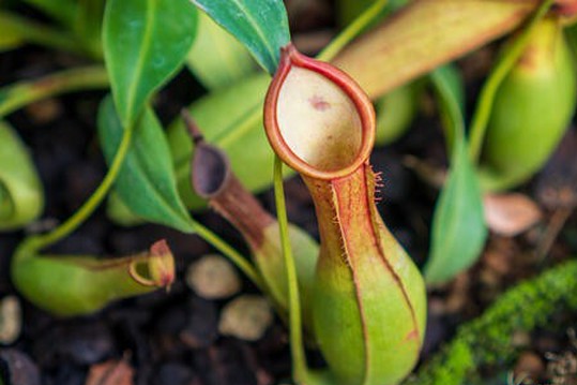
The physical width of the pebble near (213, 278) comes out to 0.5 inches.
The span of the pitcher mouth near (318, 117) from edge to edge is 1.0 inches.
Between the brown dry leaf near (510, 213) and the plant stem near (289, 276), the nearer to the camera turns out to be the plant stem.
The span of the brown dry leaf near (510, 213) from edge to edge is 0.5 inches.
